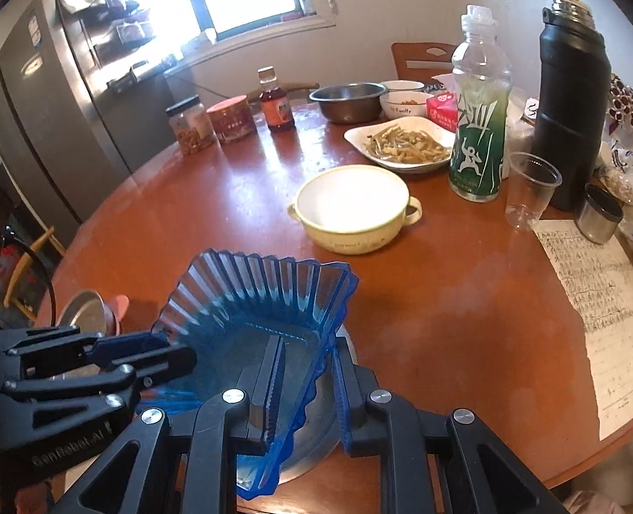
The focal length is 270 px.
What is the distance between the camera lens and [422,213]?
0.956ft

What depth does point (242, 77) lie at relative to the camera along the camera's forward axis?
3.790 ft

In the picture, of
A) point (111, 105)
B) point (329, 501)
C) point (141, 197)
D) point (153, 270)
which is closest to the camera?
point (329, 501)

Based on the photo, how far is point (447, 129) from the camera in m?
0.371

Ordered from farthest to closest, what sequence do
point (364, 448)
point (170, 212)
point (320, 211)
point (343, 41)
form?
point (343, 41), point (170, 212), point (320, 211), point (364, 448)

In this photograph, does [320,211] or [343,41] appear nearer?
[320,211]

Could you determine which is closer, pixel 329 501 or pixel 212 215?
pixel 329 501

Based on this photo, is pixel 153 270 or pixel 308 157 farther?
pixel 308 157

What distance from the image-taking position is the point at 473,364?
0.170m

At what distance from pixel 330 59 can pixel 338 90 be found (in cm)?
80.9

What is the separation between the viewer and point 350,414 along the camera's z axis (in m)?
0.070

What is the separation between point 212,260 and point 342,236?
0.110m

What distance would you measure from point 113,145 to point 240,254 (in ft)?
3.544

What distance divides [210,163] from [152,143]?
82.7cm

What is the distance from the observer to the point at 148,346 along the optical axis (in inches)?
5.34

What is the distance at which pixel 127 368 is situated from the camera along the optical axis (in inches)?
3.77

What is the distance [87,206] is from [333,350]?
1410 mm

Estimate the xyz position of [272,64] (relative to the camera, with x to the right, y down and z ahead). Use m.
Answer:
(-0.212, -0.981, 1.109)

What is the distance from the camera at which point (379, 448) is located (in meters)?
0.065

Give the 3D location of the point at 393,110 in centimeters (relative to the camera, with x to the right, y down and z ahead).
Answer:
(13.9, -26.5, 42.3)

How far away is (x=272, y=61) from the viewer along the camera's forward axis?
109.8 centimetres

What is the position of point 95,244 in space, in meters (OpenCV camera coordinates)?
(-0.455, -0.034, 0.424)

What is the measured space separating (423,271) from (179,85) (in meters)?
1.572
